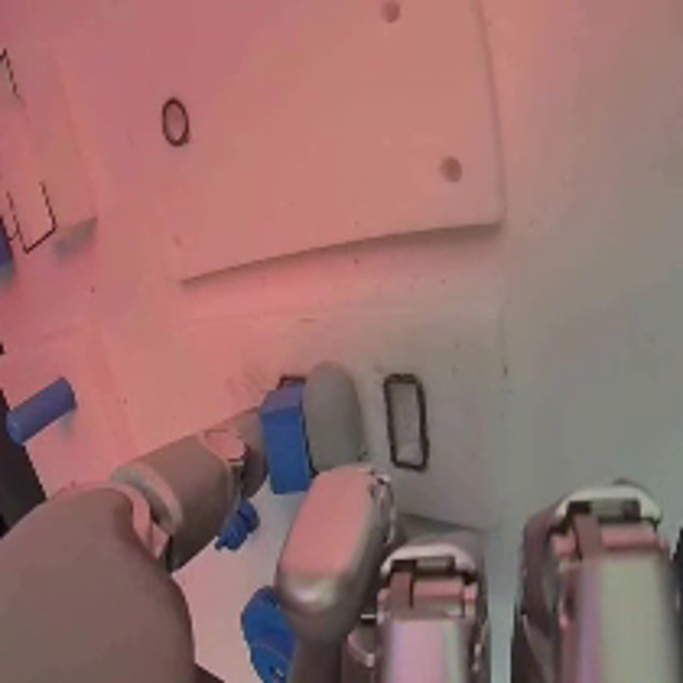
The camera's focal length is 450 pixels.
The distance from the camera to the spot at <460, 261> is 4.4 inches.
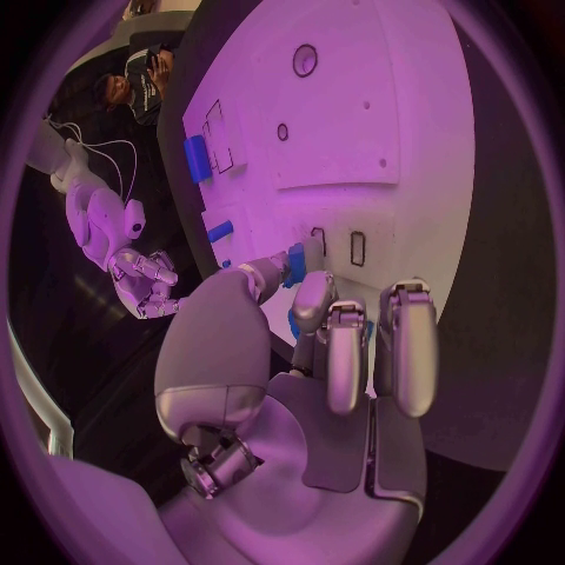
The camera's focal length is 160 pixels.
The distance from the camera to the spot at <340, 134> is 3.4 inches.
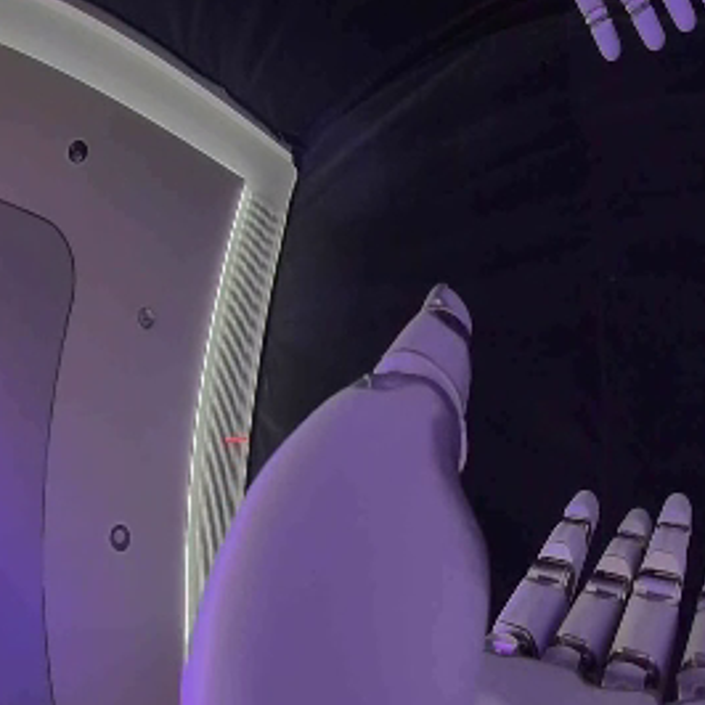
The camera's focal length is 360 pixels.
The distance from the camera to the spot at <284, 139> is 68.2 inches.
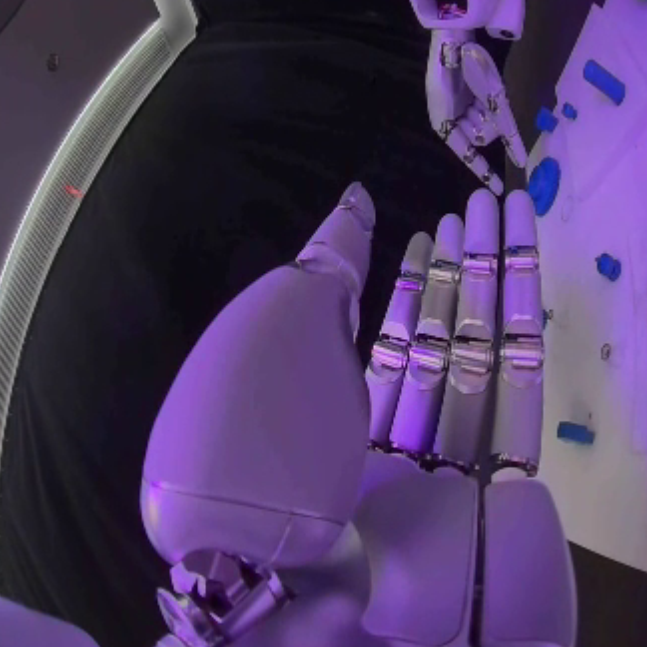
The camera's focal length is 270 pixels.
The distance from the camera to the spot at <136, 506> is 25.3 inches.
